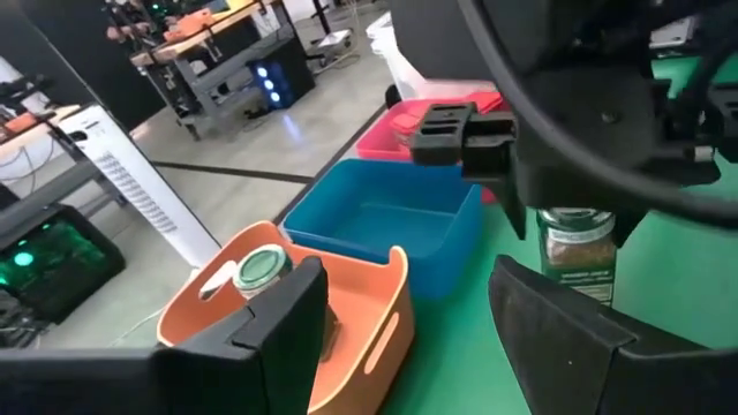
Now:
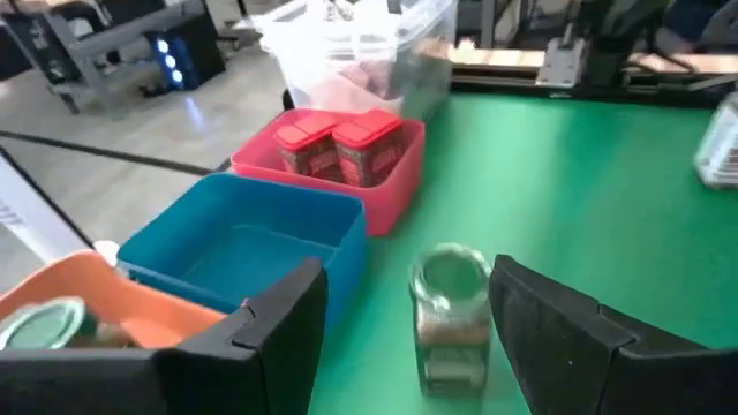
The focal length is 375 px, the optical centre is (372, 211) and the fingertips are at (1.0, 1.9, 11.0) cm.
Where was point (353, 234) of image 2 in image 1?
[469, 202]
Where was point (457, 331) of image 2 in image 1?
[584, 251]
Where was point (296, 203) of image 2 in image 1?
[416, 177]
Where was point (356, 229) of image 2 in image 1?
[472, 198]
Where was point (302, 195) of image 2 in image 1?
[421, 169]
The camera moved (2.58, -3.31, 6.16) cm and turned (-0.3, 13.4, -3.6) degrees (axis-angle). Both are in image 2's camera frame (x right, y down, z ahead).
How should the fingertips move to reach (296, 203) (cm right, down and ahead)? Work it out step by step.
In image 1: (416, 177)
Lens distortion: small
Without the rotation = (416, 177) rotated by (0.3, -13.4, 3.6) degrees = (330, 175)
Shift in x = 330 - 296 = 34 px
Pixels from centre = 330 - 372 = -42 px
Depth = (focal length * move right - pixels from centre * move ahead) / shift = (375 * 2.58 - (-42) * 6.16) / 34 = (967.5 - (-258.72)) / 34 = 1226.22 / 34 = 36.1 cm
Right of the camera = (x - centre x) * depth / focal length = (296 - 372) * 36.1 / 375 = -7.3 cm
Down from the camera = (y - centre y) * depth / focal length = (203 - 211) * 36.1 / 375 = -0.8 cm
From the fingertips = (right, down, depth) - fingertips = (-7.3, -0.8, 36.1) - (1.0, 1.9, 11.0) = (-8.3, -2.7, 25.1) cm
Between the fingers? no
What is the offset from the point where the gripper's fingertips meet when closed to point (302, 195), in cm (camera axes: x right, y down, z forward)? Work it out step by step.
In image 1: (421, 169)
Lens distortion: small
Without the rotation = (421, 169) rotated by (0.3, -13.4, 3.6) degrees = (336, 168)
Shift in x = 336 - 302 = 34 px
Pixels from centre = 336 - 372 = -36 px
Depth = (focal length * move right - pixels from centre * move ahead) / shift = (375 * 2.58 - (-36) * 6.16) / 34 = (967.5 - (-221.76)) / 34 = 1189.26 / 34 = 35.0 cm
Right of the camera = (x - centre x) * depth / focal length = (302 - 372) * 35.0 / 375 = -6.5 cm
Down from the camera = (y - centre y) * depth / focal length = (195 - 211) * 35.0 / 375 = -1.5 cm
From the fingertips = (right, down, depth) - fingertips = (-6.5, -1.5, 35.0) - (1.0, 1.9, 11.0) = (-7.5, -3.4, 24.0) cm
Between the fingers? no
